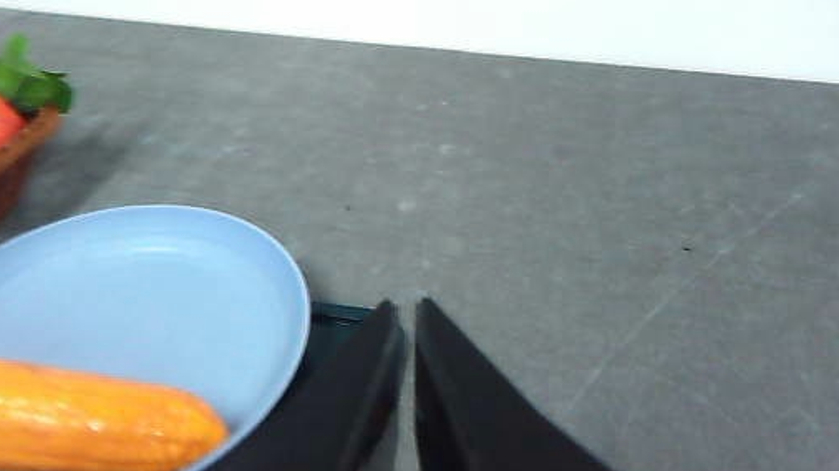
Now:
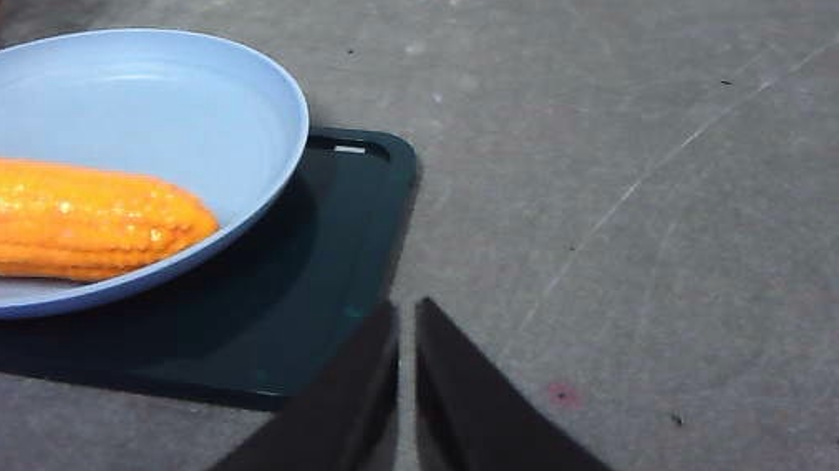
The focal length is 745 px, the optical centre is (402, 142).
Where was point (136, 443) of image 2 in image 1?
out of view
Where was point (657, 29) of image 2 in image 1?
[628, 184]
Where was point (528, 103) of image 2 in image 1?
[507, 271]
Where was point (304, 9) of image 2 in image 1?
[306, 157]
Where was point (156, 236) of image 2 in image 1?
[174, 449]
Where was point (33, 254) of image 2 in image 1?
[68, 464]
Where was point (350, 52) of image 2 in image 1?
[347, 208]
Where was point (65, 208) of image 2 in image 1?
[96, 426]
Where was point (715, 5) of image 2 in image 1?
[683, 157]
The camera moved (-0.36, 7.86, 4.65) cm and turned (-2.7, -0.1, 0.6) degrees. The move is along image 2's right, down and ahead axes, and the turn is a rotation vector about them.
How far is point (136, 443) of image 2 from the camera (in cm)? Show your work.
Same point in image 1: out of view, so can't triangulate
Depth by eye ~ 23.5 cm
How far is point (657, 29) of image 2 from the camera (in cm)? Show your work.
Same point in image 1: (628, 184)
Lens distortion: small
Without the rotation = (628, 184) rotated by (2.7, 0.1, -0.6) degrees = (629, 146)
Disparity in y = 146 - 29 = 117 px
Pixels from centre = 146 - 142 = 4 px
Depth = (focal length * move down - pixels from centre * move ahead) / disparity = (745 * 7.86 - 4 * 4.65) / 117 = (5855.7 - 18.6) / 117 = 5837.1 / 117 = 49.9 cm
